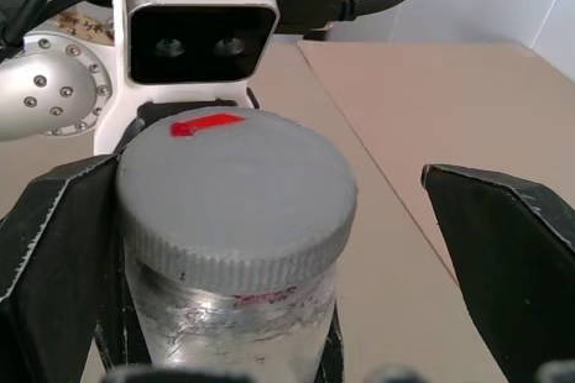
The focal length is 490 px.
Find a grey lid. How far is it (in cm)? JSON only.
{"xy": [240, 206], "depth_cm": 8.3}
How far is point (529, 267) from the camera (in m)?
0.070
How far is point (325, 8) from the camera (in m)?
0.161
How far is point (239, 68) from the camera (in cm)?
15.6
